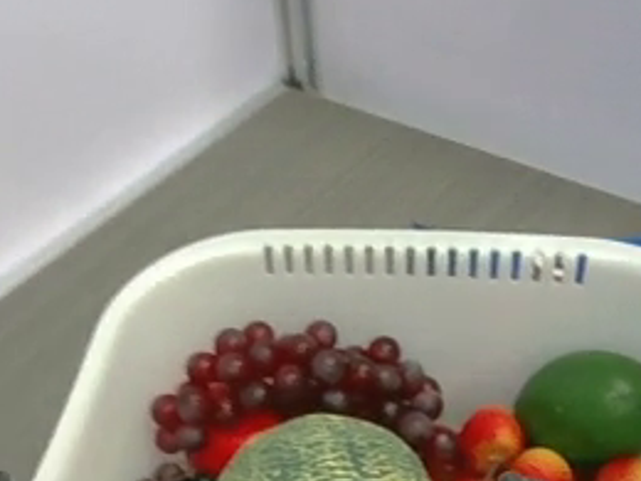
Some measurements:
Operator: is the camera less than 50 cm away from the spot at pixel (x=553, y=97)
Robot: nope
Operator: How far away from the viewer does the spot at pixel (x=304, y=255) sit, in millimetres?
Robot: 561 mm
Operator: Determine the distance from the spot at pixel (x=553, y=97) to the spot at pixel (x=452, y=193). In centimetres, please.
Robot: 12 cm
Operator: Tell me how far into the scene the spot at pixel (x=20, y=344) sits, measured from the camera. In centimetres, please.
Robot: 73 cm
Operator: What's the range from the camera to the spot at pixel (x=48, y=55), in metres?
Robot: 0.78 m
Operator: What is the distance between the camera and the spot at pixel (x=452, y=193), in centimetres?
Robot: 84 cm
